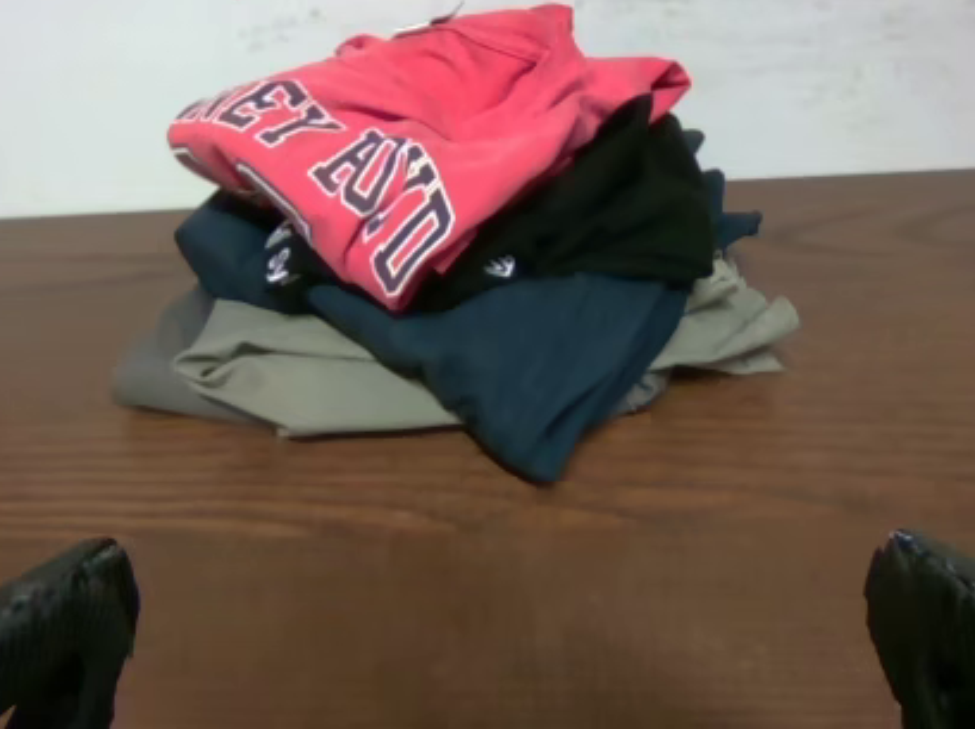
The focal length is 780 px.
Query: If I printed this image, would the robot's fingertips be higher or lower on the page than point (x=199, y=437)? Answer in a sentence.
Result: In the image, the robot's fingertips appear lower than point (x=199, y=437).
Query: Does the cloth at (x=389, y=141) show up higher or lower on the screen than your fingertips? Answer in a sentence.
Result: In the 2D image, the cloth at (x=389, y=141) appears higher than the fingertips.
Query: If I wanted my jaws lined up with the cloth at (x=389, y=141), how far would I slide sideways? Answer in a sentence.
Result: Compared with the fingertips, the cloth at (x=389, y=141) sits off to the side by 5.0 centimeters to the left.
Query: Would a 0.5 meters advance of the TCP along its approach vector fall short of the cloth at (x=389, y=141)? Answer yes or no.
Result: No.
